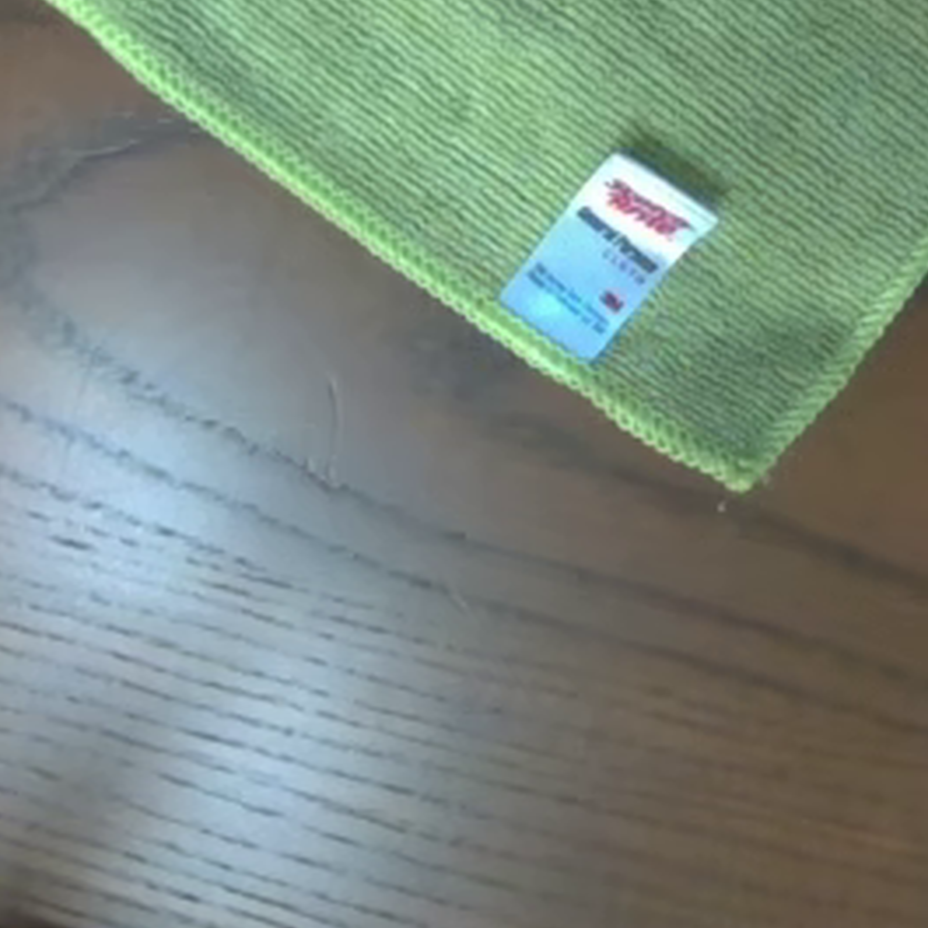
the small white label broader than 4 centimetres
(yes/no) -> no
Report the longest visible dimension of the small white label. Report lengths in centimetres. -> 3.5
